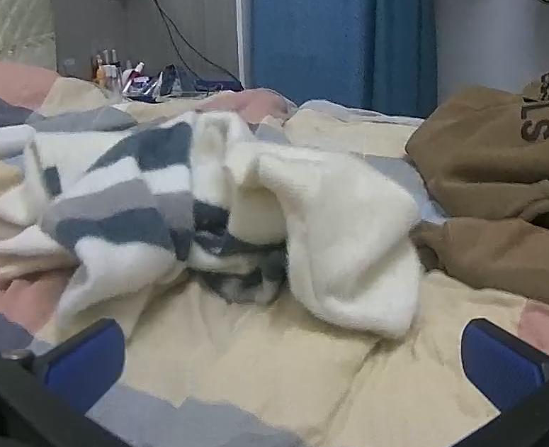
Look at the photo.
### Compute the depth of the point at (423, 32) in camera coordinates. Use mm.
About 2233 mm

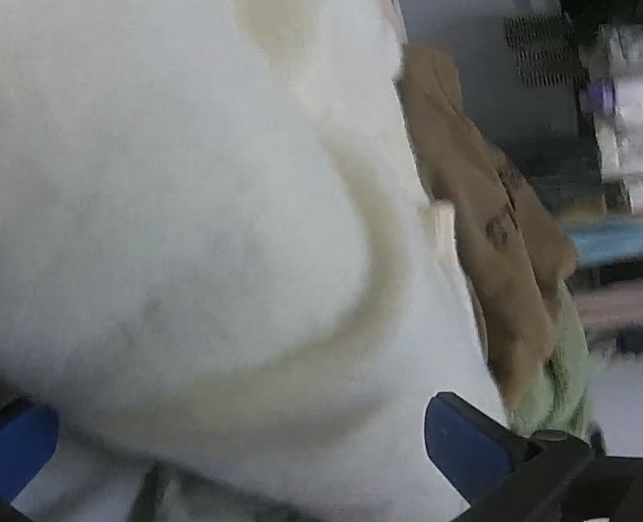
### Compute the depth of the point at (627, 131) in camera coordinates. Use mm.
About 1443 mm

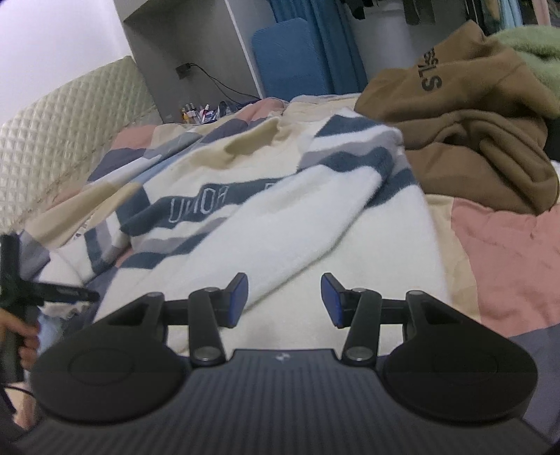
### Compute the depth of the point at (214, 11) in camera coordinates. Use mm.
About 1143 mm

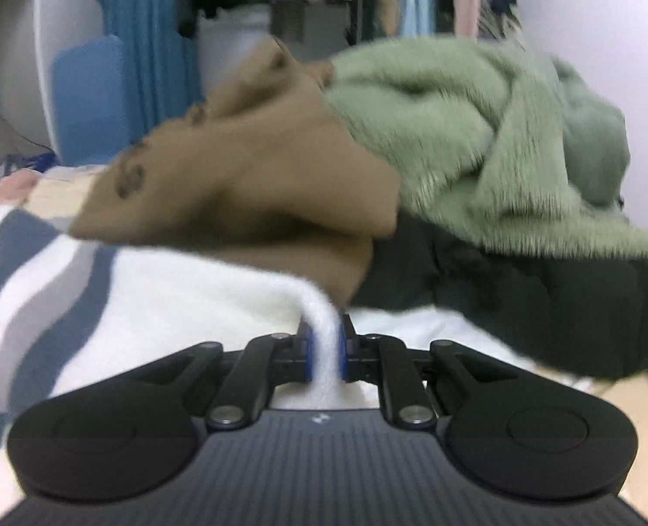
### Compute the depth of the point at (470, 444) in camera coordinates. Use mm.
About 46 mm

